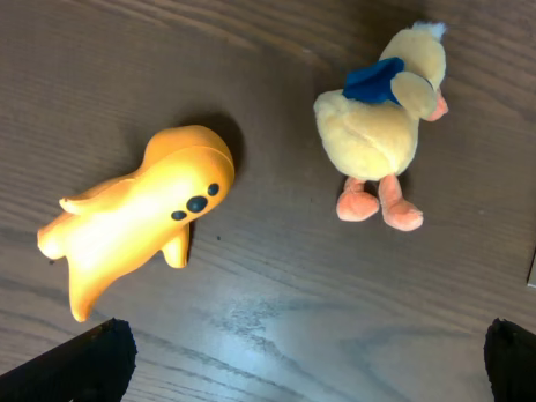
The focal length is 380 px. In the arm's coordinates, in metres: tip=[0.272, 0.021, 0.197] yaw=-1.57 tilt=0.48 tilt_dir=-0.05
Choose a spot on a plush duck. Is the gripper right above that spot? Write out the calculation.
Plush duck: pixel (370, 113)
Spot straight below the gripper: (297, 256)
Offset right in the picture ≈ 0.045 m
Offset up in the picture ≈ 0.099 m
Picture right, in the arm's axes = (cos(yaw), sin(yaw)) = (cos(-1.57), sin(-1.57)) = (0.001, -1.000)
Picture up, in the arm's axes = (-sin(yaw), cos(yaw)) = (1.000, 0.001)
Move = offset right × picture right + offset up × picture up = 0.045 × (0.001, -1.000) + 0.099 × (1.000, 0.001) = (0.099, -0.045) m
Target = tip + move = (0.272, 0.021) + (0.099, -0.045) = (0.371, -0.024) m
Distance to move = √(0.099² + (-0.045)²) = 0.109 m
Lined up (within 0.02 m)? 0.109 ≥ 0.02, so no
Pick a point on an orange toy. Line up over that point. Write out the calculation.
Orange toy: pixel (124, 221)
Spot straight below the gripper: (297, 256)
Offset right in the picture ≈ -0.112 m
Offset up in the picture ≈ 0.028 m
Picture right, in the arm's axes = (cos(yaw), sin(yaw)) = (cos(-1.57), sin(-1.57)) = (0.001, -1.000)
Picture up, in the arm's axes = (-sin(yaw), cos(yaw)) = (1.000, 0.001)
Move = offset right × picture right + offset up × picture up = -0.112 × (0.001, -1.000) + 0.028 × (1.000, 0.001) = (0.028, 0.112) m
Target = tip + move = (0.272, 0.021) + (0.028, 0.112) = (0.300, 0.133) m
Distance to move = √(0.028² + 0.112²) = 0.115 m
Already lined up (within 0.02 m)? 0.115 ≥ 0.02, so no
